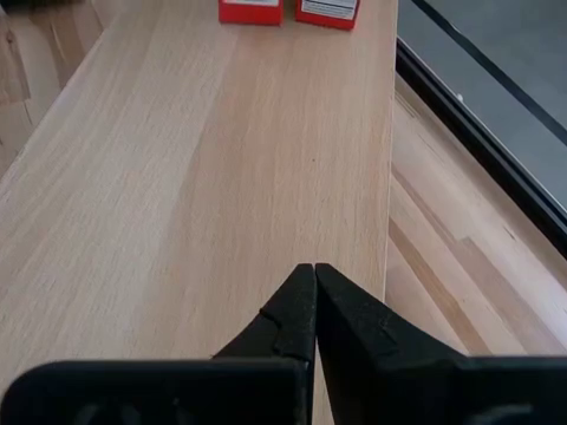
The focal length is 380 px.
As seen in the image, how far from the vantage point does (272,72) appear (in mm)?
245

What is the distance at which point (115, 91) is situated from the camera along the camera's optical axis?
0.23 m

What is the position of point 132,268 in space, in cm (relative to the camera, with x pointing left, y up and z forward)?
(6.8, -2.5, 17.2)

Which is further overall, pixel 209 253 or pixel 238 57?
pixel 238 57

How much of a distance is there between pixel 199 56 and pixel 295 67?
2.51 inches

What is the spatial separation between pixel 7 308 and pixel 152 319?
0.06 meters

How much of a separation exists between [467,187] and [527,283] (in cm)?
10.8

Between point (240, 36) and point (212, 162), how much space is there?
110 mm

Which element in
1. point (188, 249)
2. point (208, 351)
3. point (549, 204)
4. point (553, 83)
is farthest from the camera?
point (553, 83)

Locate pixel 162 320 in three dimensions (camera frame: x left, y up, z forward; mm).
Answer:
(51, -46, 162)

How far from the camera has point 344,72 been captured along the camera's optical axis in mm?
250

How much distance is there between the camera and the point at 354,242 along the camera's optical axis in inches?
7.35

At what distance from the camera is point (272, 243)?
7.24 inches

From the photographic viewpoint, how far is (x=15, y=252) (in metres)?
0.17

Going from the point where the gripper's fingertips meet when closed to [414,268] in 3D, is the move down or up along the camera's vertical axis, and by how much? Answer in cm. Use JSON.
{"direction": "down", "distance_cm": 3.2}

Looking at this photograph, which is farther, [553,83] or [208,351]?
[553,83]

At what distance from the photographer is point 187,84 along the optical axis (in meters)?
0.23

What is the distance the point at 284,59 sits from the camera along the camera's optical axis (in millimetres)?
253

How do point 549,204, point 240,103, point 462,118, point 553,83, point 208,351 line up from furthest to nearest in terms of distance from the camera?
point 553,83 → point 462,118 → point 549,204 → point 240,103 → point 208,351

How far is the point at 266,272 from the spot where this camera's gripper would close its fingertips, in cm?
7.0

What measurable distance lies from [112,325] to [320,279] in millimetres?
108

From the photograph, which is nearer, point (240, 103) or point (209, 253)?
point (209, 253)

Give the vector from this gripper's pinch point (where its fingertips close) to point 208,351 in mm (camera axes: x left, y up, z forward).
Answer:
(41, -38, 47)

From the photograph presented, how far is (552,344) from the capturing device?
1.039ft

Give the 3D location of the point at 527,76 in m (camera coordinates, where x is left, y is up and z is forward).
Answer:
(-1.157, 0.648, 1.802)

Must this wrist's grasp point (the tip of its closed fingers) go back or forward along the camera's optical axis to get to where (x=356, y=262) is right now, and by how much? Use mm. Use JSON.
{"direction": "forward", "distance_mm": 72}

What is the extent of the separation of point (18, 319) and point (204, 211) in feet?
0.29
